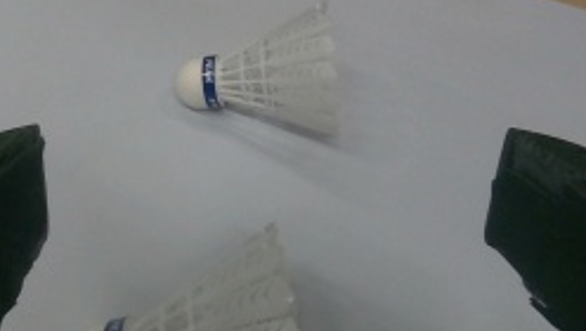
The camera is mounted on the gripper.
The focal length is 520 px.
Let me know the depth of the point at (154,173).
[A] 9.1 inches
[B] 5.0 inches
[A]
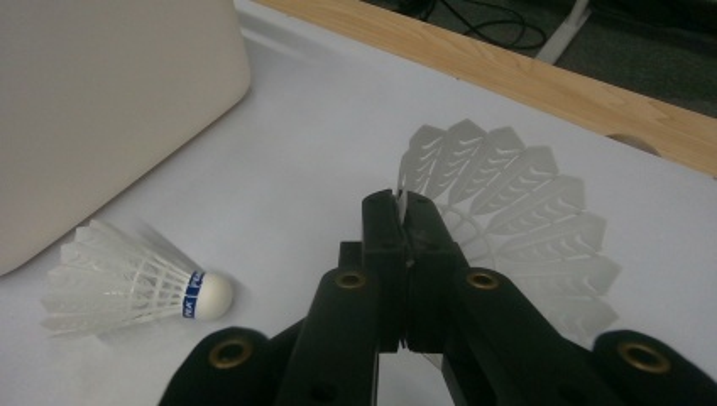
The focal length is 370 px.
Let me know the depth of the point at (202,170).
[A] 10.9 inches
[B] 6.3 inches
[A]
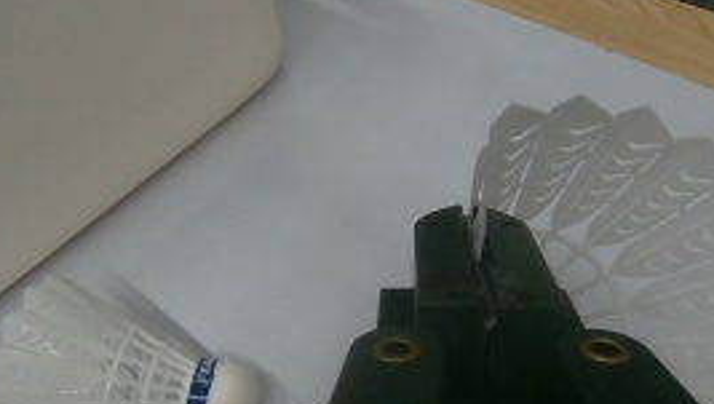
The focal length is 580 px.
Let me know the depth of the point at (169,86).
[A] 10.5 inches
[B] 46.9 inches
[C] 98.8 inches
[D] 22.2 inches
[A]
